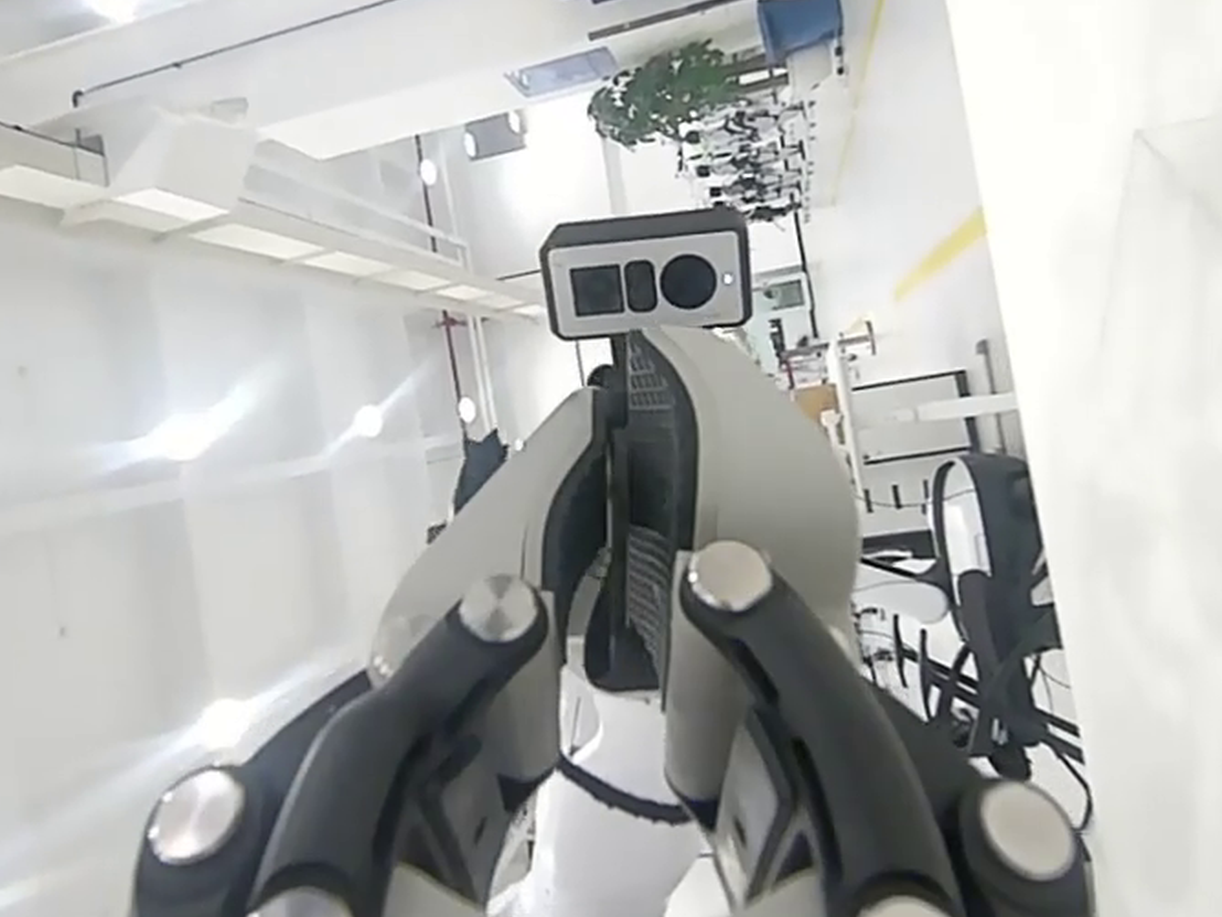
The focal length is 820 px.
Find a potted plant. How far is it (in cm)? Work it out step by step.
Position in the image: (683, 85)
Endpoints: (597, 127), (732, 63)
Size in the image = √((732 − 597)² + (127 − 63)²) = 149 px
Physical size ≈ 109.9 cm
Distance = focal length × physical size / size in the image = 820 × 109.9 / 149 = 604.8 cm
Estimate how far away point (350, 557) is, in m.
6.142
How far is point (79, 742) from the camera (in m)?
4.289
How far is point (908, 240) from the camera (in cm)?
437.4
